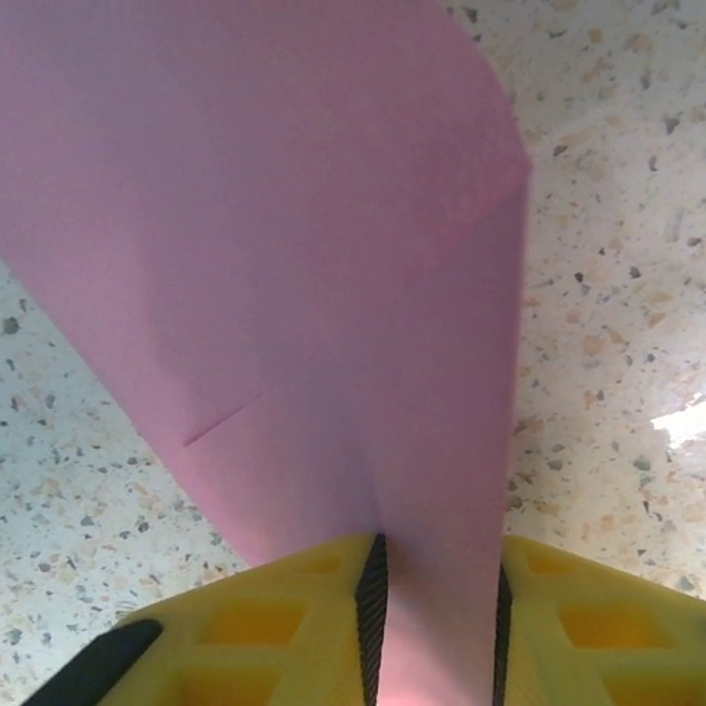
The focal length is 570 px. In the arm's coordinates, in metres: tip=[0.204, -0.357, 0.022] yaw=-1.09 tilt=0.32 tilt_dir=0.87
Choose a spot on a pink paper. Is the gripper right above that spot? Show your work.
Pink paper: pixel (258, 199)
Where the gripper would land: (440, 538)
Offset right in the image ≈ -0.031 m
Offset up in the image ≈ 0.059 m
Image right, in the arm's axes = (cos(yaw), sin(yaw)) = (cos(-1.09), sin(-1.09)) = (0.462, -0.887)
Image up, in the arm's axes = (-sin(yaw), cos(yaw)) = (0.887, 0.462)
Move = offset right * image right + offset up * image up = -0.031 * (0.462, -0.887) + 0.059 * (0.887, 0.462) = (0.038, 0.055) m
New position = tip + move = (0.204, -0.357) + (0.038, 0.055) = (0.242, -0.302) m
Length of the move = sqrt(0.038^2 + 0.055^2) = 0.067 m
Lined up (within 0.02 m)? 0.067 >= 0.02, so no
